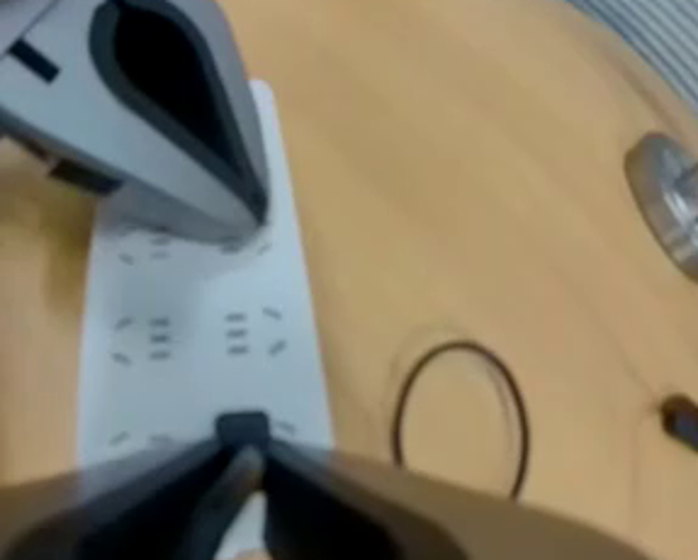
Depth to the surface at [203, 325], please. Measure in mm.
130 millimetres
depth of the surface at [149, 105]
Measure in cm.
9.3 centimetres
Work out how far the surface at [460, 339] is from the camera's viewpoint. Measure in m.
0.190 metres
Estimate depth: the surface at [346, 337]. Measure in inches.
6.7 inches
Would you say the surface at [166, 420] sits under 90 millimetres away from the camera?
No
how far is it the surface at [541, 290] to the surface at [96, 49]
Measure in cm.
24.7 centimetres
